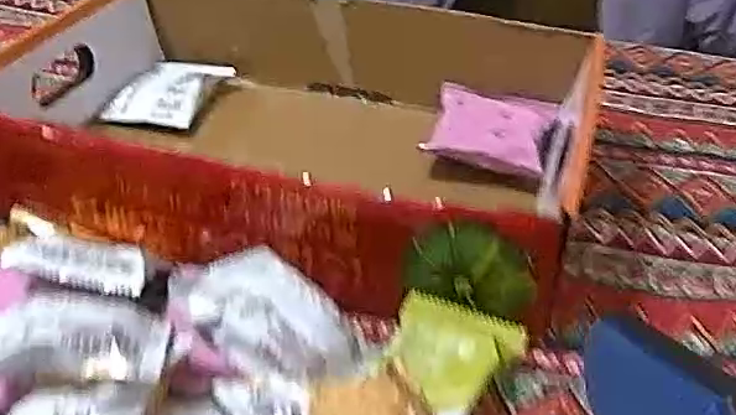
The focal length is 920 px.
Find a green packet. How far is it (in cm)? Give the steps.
Pixel: (448, 349)
Edges: (394, 340), (493, 375)
Size in the image = √((493 − 394)² + (375 − 340)²) = 105 px
Actual size ≈ 4.3 cm
Depth = focal length × actual size ÷ size in the image = 920 × 4.3 ÷ 105 = 37.7 cm
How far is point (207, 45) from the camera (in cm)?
64.1
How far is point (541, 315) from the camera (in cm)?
37.5
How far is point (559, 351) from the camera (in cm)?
38.4
